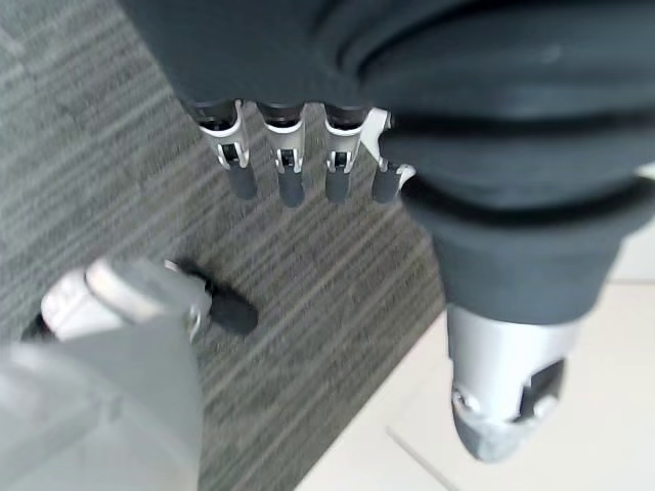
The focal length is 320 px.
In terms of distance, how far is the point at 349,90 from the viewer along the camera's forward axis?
72 mm

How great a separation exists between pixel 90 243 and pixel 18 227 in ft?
0.340

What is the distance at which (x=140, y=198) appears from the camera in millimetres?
563

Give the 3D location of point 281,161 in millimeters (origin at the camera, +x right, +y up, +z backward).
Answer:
(-29, 56, -171)

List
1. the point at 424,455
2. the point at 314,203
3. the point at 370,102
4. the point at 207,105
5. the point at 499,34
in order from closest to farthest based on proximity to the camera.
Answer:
the point at 499,34
the point at 370,102
the point at 207,105
the point at 424,455
the point at 314,203

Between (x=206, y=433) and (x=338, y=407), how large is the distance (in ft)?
0.842

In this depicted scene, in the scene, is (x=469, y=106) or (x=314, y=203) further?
(x=314, y=203)

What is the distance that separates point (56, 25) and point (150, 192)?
0.315 m

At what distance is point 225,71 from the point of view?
0.080 metres

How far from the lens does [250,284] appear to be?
620mm

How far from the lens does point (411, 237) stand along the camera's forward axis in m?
0.737

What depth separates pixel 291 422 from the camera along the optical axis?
63.6 centimetres

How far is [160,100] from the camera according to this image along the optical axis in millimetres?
575

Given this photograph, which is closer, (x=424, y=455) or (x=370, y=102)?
(x=370, y=102)

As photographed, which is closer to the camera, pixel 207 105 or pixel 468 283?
pixel 468 283

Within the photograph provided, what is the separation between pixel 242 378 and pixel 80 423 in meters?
0.422

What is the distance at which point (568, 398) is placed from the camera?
0.407 meters

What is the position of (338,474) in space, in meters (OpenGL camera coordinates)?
(0.004, -0.386, -0.586)

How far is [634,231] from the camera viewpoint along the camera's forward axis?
44 millimetres

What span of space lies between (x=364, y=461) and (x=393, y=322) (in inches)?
10.85

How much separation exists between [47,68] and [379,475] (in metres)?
0.869

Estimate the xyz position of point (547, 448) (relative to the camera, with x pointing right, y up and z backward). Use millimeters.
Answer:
(251, -220, -379)

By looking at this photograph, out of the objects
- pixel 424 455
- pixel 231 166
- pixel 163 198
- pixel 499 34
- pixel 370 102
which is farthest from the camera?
pixel 163 198
